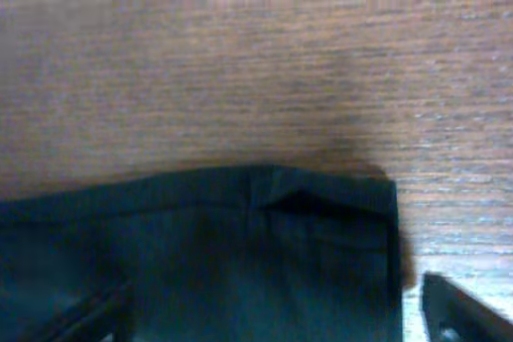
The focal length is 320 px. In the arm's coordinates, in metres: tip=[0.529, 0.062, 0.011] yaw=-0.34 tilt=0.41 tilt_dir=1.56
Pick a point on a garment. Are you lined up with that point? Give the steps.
Garment: at (252, 248)
Going straight down, the gripper lands at: (273, 277)
Error right in the image: about -0.008 m
Error up in the image: about 0.010 m
Image right, in the arm's axes = (cos(yaw), sin(yaw)) = (cos(-0.34), sin(-0.34)) = (0.943, -0.333)
Image up, in the arm's axes = (-sin(yaw), cos(yaw)) = (0.333, 0.943)
Move = error right * image right + error up * image up = -0.008 * (0.943, -0.333) + 0.010 * (0.333, 0.943) = (-0.004, 0.012) m
Goal = tip + move = (0.529, 0.062) + (-0.004, 0.012) = (0.525, 0.074) m
Length of the move = sqrt((-0.004)^2 + 0.012^2) = 0.013 m
Lined up (within 0.02 m)? 0.013 < 0.02, so yes
